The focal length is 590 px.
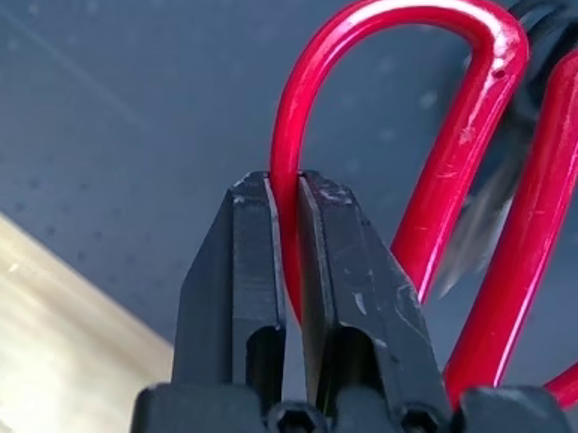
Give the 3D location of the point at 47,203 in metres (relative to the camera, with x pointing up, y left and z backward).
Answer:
(0.008, 0.142, -0.338)

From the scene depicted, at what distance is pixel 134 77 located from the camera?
0.282 metres

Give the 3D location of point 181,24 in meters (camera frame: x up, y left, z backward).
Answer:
(0.088, 0.049, -0.262)

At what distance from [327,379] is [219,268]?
23mm

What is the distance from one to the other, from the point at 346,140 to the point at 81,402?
0.202m

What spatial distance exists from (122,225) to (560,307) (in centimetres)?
23.5

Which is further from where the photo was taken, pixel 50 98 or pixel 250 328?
pixel 50 98

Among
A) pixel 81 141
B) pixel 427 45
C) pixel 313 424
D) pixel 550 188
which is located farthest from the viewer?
pixel 81 141

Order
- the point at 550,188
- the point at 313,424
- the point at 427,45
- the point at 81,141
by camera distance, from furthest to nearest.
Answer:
the point at 81,141, the point at 427,45, the point at 550,188, the point at 313,424

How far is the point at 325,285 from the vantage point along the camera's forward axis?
88 mm

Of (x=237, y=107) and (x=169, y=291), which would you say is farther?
(x=169, y=291)

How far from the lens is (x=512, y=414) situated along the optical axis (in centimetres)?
6.7

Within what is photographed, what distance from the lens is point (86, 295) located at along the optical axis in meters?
0.361

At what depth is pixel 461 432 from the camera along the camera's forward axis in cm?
6.6

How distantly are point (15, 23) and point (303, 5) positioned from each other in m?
0.145

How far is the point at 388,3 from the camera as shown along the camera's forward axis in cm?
11.4

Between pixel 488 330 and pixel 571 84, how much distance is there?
48mm

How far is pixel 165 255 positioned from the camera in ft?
1.121

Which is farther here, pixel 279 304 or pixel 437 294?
pixel 437 294

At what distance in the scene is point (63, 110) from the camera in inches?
11.81

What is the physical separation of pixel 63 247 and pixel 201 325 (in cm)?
30.0

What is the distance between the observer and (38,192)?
33.5 centimetres

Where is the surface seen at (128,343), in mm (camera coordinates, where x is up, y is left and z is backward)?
(-78, 99, -364)
